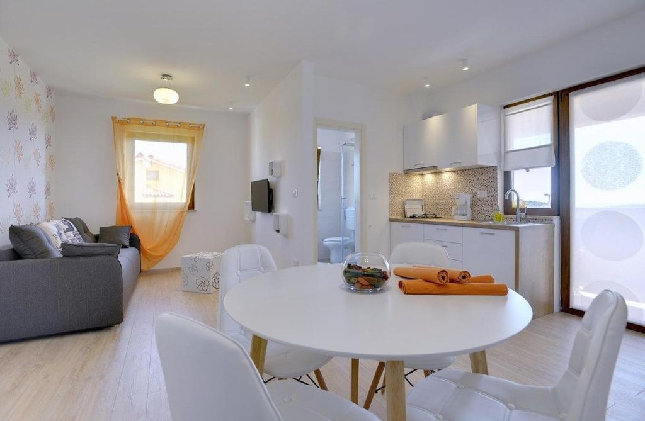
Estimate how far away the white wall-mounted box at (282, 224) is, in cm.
398.8
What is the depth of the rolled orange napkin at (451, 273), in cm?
134.1
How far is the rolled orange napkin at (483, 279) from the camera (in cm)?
137.7
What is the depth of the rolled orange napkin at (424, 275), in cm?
136.2
